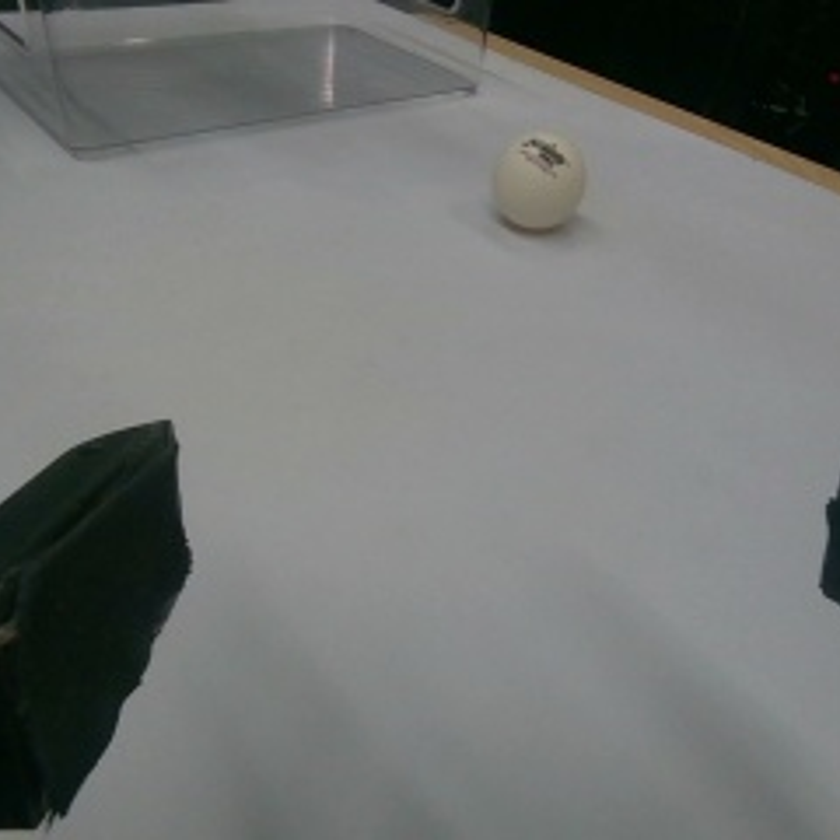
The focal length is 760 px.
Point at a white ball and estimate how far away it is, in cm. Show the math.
Pixel: (544, 169)
Endpoints: (540, 134), (540, 229)
Apparent size = 229 − 134 = 95 px
True size ≈ 3.7 cm
Depth = focal length × true size / apparent size = 760 × 3.7 / 95 = 29.6 cm
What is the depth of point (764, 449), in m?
0.232
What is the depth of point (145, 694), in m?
0.152
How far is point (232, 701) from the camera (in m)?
0.153
